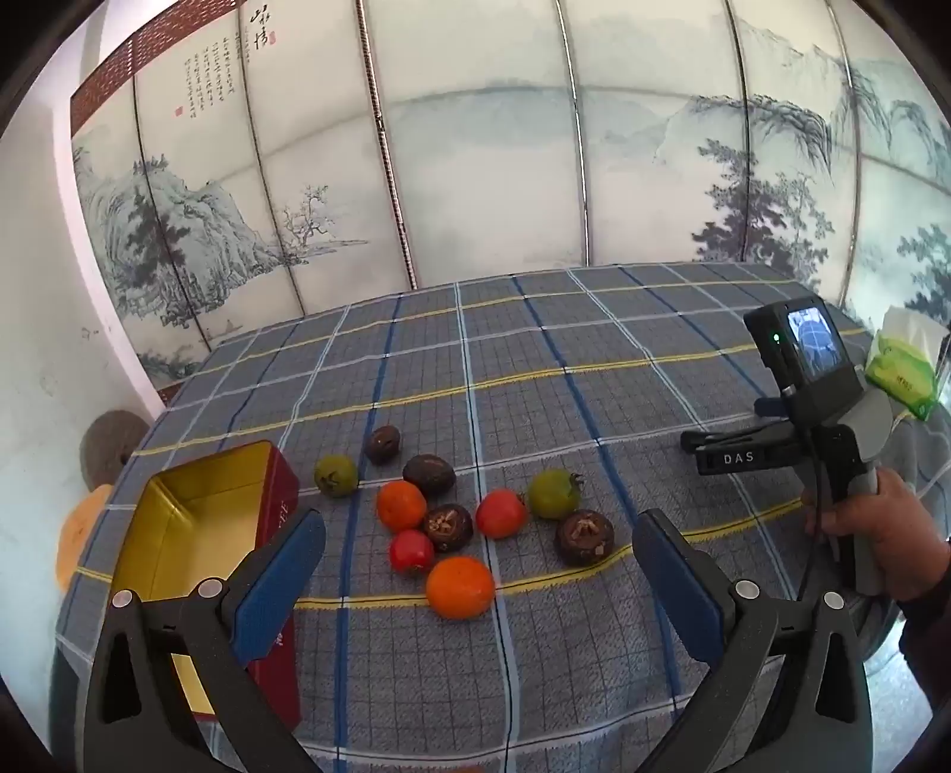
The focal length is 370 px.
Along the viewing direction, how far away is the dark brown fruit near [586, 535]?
20.9 cm
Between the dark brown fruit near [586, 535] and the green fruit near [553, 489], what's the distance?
3.9 cm
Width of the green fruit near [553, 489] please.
3.6 cm
